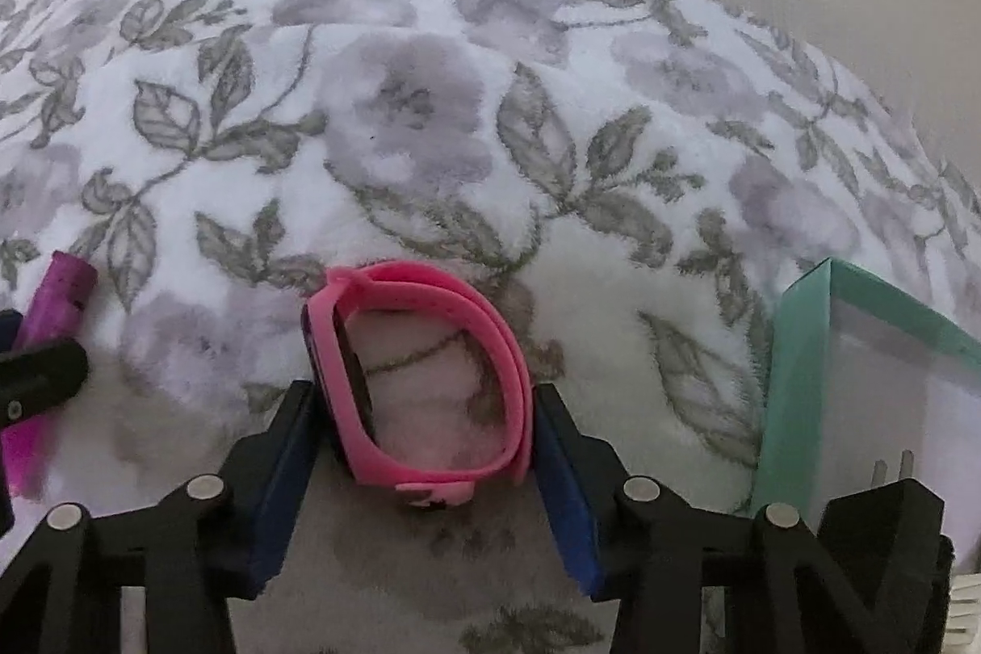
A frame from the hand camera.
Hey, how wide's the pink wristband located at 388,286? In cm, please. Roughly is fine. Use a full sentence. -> Side to side, the width of the pink wristband located at 388,286 is about 5 centimetres.
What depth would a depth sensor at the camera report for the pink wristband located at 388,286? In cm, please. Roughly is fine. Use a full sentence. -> Relative to the camera, the pink wristband located at 388,286 sits at a depth of 12 centimetres.
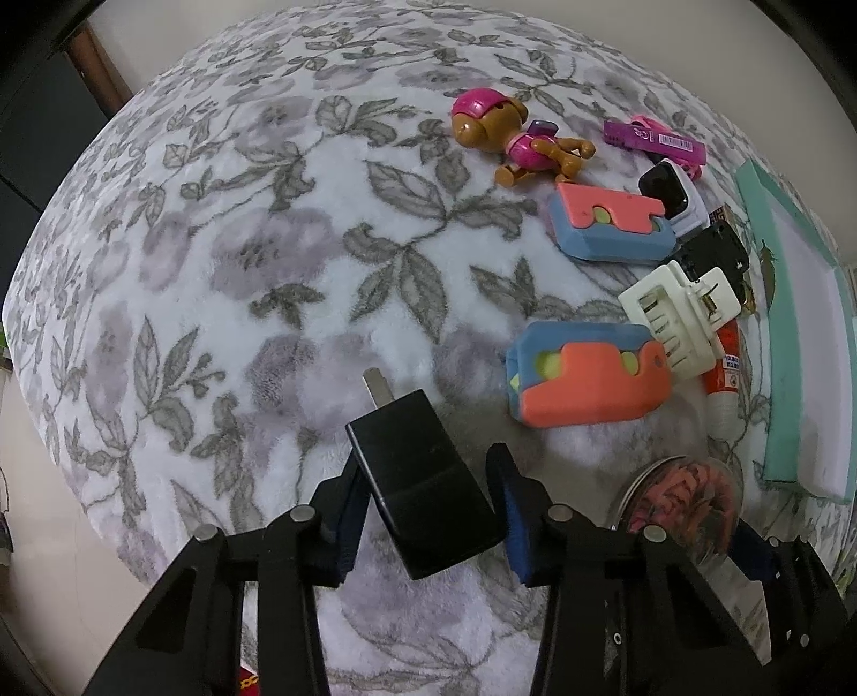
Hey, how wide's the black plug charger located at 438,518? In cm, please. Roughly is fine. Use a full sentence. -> Side to side, the width of the black plug charger located at 438,518 is about 3 centimetres.
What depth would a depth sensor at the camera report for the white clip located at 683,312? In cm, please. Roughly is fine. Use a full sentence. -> Relative to the camera, the white clip located at 683,312 sits at a depth of 11 centimetres.
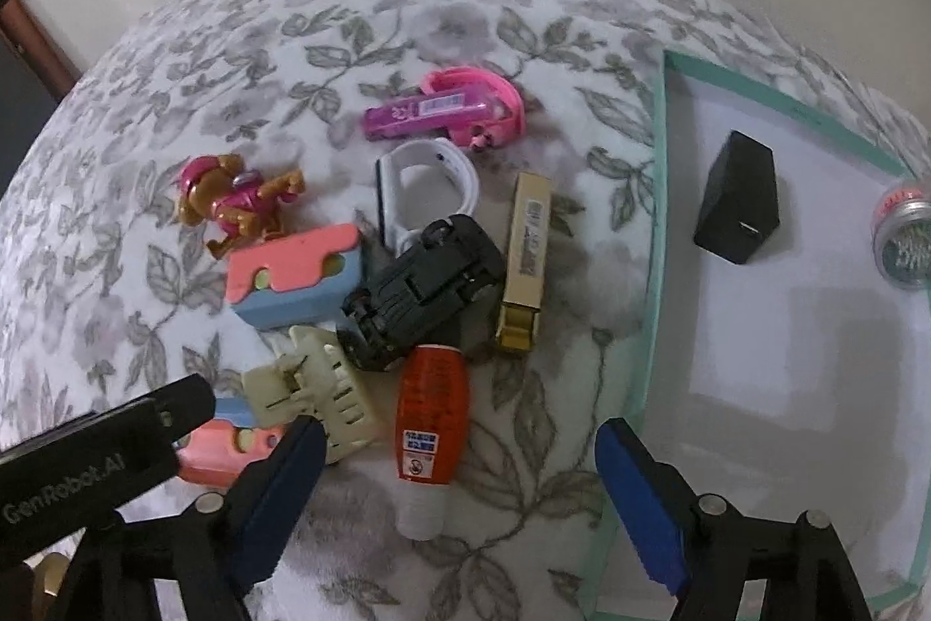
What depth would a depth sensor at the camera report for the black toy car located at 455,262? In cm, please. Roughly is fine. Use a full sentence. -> Relative to the camera, the black toy car located at 455,262 sits at a depth of 15 centimetres.
